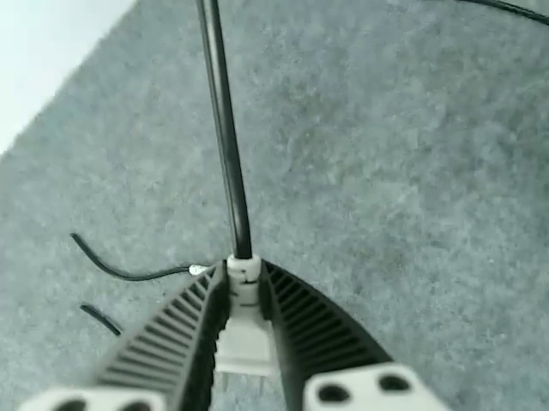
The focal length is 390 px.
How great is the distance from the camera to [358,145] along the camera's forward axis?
305 millimetres

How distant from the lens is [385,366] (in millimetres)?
80

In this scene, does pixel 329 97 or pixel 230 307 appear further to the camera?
pixel 329 97

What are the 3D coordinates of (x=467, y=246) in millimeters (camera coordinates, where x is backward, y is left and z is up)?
(-275, -136, -28)

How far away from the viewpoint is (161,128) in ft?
1.135

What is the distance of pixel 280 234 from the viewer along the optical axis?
0.997 ft

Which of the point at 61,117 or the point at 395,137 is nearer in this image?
the point at 395,137

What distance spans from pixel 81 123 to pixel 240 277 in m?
0.315

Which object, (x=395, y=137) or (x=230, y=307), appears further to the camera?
(x=395, y=137)

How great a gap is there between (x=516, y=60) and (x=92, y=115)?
36.2cm

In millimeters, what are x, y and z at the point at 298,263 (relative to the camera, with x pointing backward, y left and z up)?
(-296, -19, -43)

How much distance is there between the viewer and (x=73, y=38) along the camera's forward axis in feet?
1.163

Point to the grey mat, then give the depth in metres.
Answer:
(412, 171), 0.291 metres

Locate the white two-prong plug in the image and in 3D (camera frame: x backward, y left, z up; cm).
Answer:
(242, 336), at (-12.6, 1.0, -4.2)

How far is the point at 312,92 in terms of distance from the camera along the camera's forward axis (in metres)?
0.323

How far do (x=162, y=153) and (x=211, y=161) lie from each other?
0.153 feet

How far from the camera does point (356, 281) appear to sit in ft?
0.933

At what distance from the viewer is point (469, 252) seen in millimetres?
274

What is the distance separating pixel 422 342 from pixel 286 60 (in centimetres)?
24.6
